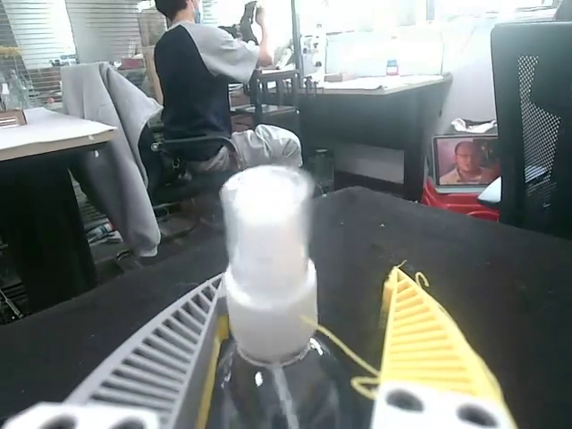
In this photo, of the point at (433, 42) and the point at (93, 31), the one closer to the camera is the point at (433, 42).
Of the point at (477, 96) and the point at (386, 45), the more distant from the viewpoint is the point at (386, 45).
Weighing the point at (52, 34) against the point at (142, 227) for camera distance, the nearer is the point at (142, 227).
The camera is separated from the point at (541, 133) by 2 ft.
As the crow flies, the point at (93, 31) to the point at (142, 227) is 5 ft.
